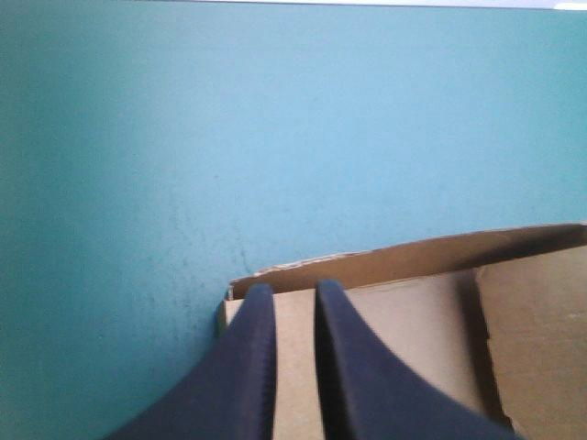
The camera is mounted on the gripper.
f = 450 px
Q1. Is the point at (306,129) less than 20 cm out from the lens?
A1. no

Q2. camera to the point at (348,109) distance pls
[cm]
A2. 45.4 cm

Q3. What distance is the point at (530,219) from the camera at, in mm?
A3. 466 mm

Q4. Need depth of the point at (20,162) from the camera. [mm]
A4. 371 mm

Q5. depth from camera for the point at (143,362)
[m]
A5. 0.348 m

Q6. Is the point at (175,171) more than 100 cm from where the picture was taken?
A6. no

